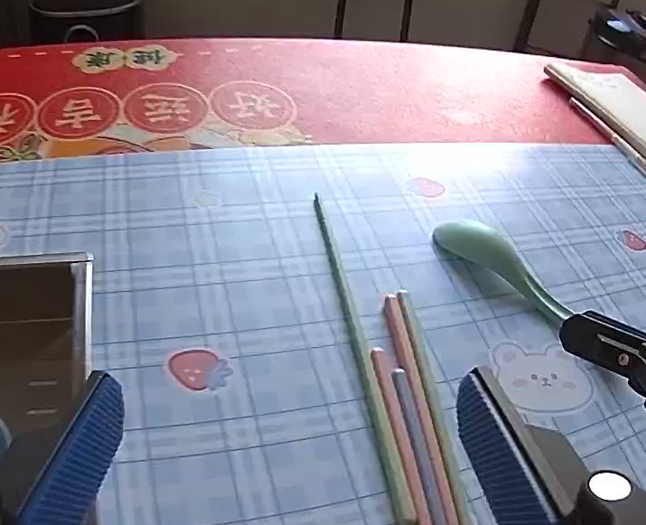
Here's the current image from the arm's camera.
Please tell me the depth of point (21, 454) as seen from the camera.
The depth is 8.3 centimeters.
Estimate the distance from the camera to point (86, 83).
That's 43.7 centimeters.
distance from camera to point (553, 420)?
Depth: 27.5 centimeters.
So how far away from us is point (110, 402) in this picture?
About 10.8 centimeters from the camera.
Please report the distance between the lens and point (88, 168).
35.6 centimeters from the camera.
Can you tell how far point (639, 21) is from the camera?
Maybe 120.5 centimeters.
In this picture, how far from the camera is point (193, 208)?
Roughly 34.6 centimeters.
Q: distance between point (110, 402) and point (88, 168)?
Around 29.0 centimeters, point to point.
